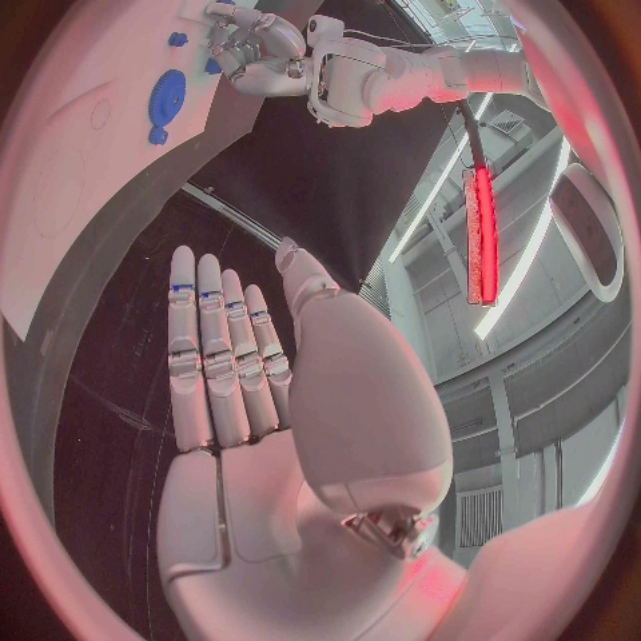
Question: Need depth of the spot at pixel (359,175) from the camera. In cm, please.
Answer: 99.6

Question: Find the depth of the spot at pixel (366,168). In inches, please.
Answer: 38.5

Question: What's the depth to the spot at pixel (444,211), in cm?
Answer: 257.5

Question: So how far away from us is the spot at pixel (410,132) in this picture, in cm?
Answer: 88.1

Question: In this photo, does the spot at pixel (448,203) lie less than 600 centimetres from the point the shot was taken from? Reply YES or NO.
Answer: YES

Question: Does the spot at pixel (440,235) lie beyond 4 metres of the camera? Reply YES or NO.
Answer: NO

